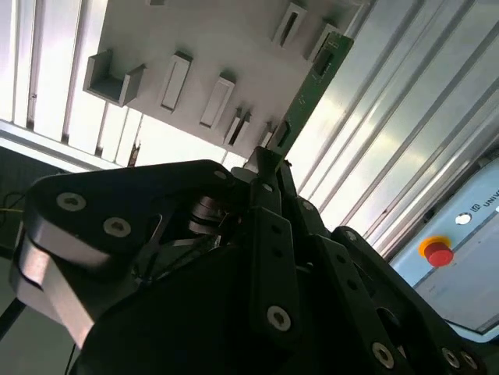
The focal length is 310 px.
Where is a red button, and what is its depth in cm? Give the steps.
Position in the image: (439, 255)
Edges: (432, 243), (446, 265)
Size in the image = √((446 - 432)² + (265 - 243)²) = 26 px
Actual size ≈ 3.0 cm
Depth = focal length × actual size / size in the image = 310 × 3.0 / 26 = 35.8 cm
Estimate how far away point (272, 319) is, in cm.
6.4
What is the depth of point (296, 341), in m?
0.06
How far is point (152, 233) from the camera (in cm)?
9.7
